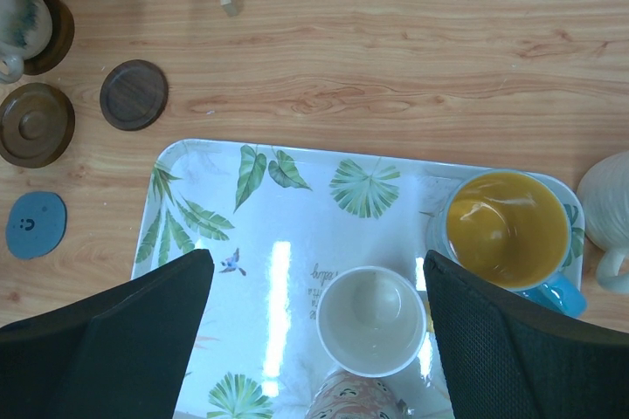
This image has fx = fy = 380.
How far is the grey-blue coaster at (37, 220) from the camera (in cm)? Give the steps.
Actual size: about 8.1 cm
Edge pixels: (36, 192), (36, 257)
Size in pixels = 257 - 192 = 65 px
Depth = focal length * actual size / size in pixels = 380 * 8.1 / 65 = 47.4 cm
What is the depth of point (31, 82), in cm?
49.0
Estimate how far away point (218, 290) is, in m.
0.406
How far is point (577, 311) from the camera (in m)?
0.262
